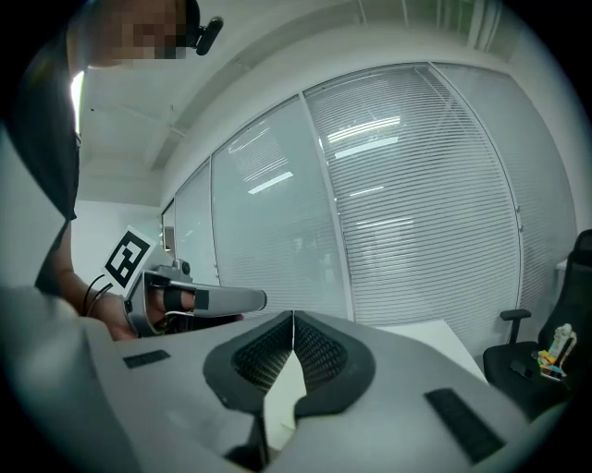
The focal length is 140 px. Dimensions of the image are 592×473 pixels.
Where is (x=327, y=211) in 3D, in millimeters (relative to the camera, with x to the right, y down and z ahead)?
(162, -130, 713)

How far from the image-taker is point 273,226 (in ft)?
2.795

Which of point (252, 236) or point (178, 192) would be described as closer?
point (252, 236)

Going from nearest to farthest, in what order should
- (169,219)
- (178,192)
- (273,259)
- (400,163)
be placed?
(400,163)
(273,259)
(178,192)
(169,219)

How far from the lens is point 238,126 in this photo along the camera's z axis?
1.017 metres

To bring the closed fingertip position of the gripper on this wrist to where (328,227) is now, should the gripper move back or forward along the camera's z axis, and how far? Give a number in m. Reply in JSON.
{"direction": "forward", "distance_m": 0.605}

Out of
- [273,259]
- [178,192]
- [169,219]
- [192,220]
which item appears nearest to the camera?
[273,259]

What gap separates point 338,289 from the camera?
689 mm

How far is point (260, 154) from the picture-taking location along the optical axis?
2.983 feet

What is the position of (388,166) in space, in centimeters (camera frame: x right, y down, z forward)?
(44.9, -34.2, 57.7)

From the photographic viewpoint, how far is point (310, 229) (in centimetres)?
75.4

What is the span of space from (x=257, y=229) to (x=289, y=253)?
0.276m

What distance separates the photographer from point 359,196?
0.644 metres

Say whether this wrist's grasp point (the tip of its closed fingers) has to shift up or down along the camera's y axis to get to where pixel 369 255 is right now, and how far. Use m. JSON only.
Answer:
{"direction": "down", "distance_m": 0.041}

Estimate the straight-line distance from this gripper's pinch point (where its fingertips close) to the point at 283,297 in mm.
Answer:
791

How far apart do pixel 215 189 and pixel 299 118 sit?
2.940ft

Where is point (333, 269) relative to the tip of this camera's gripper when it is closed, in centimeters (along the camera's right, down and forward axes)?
(19.7, 12.1, 59.5)

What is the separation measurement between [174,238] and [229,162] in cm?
140.2

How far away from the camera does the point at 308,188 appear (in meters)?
0.757

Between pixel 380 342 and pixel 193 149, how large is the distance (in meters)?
2.226

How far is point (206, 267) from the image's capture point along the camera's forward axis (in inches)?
46.05

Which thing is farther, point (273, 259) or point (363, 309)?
point (273, 259)

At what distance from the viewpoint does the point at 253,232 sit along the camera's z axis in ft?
3.007

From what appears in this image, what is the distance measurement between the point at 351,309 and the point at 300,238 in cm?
46.6

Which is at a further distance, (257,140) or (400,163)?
(257,140)

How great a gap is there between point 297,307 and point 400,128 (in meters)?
1.164

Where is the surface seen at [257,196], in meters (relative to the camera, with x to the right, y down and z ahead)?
(-0.265, -0.268, 0.906)
